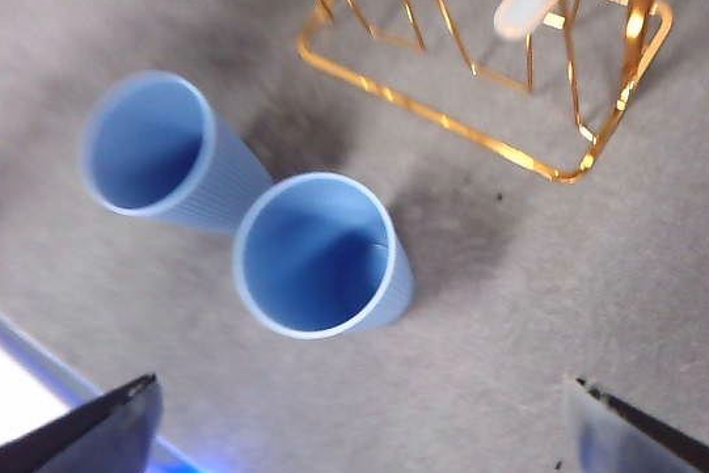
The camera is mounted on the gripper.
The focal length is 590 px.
[request] A card covers exactly one half of the image, right or left. Which half must it be if the cup at 165,160 is showing?
A. left
B. right
[reply] B. right
[request] If the camera wanted to lean toward the cup at 165,160, which way would it lean, right or left?
A. right
B. left
[reply] B. left
